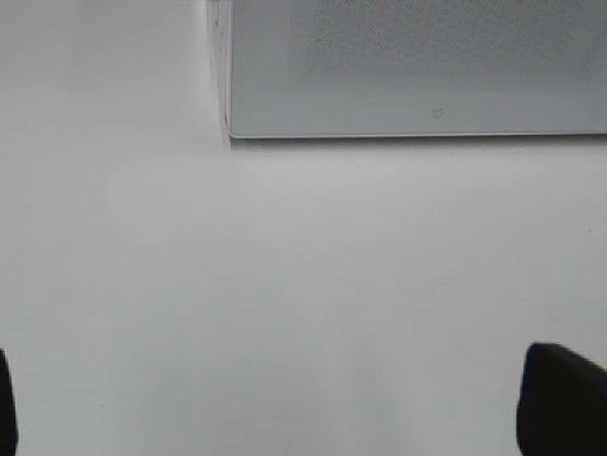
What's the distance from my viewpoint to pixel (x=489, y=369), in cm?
41.8 cm.
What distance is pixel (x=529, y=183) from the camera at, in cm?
53.4 cm.
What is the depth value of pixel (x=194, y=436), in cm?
37.1 cm.
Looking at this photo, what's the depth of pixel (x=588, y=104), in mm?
540 mm.
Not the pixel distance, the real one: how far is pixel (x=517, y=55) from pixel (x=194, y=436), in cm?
36.0 cm.
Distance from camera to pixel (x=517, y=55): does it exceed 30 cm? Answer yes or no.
Yes.
